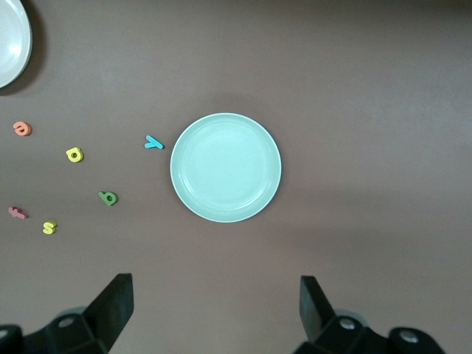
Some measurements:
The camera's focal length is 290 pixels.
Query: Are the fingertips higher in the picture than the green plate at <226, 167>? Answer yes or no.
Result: No.
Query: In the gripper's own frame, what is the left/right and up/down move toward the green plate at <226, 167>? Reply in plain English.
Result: The in-plane displacement from the gripper axis to the green plate at <226, 167> amounts to 0.2 inches left and 1.5 inches up.
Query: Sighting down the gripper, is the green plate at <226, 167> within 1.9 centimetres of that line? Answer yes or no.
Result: no
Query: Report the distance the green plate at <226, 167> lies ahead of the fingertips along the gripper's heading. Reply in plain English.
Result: In the pointing direction, the distance still to close between the jaws and the green plate at <226, 167> is 14.7 inches.
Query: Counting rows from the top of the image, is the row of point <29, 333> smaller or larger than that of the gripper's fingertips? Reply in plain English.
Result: The row number is larger for point <29, 333>.
